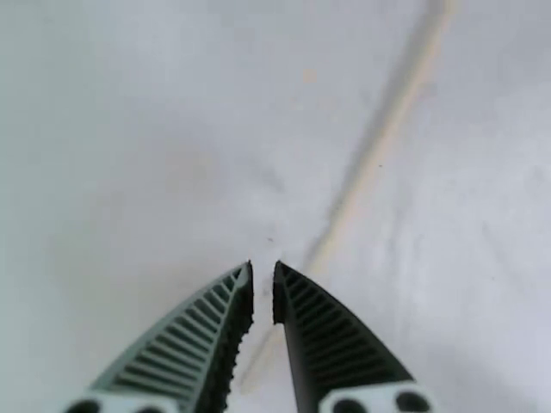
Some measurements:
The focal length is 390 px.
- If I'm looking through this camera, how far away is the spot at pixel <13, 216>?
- About 21.8 centimeters from the camera.
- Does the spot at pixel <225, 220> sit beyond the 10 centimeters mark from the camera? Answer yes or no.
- Yes
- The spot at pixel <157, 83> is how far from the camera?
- Approximately 18.3 centimeters.
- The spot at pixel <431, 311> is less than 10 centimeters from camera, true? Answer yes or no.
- No
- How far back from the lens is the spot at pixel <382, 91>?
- Close to 16.8 centimeters.
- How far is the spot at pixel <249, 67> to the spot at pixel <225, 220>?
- They're about 7.4 centimeters apart.
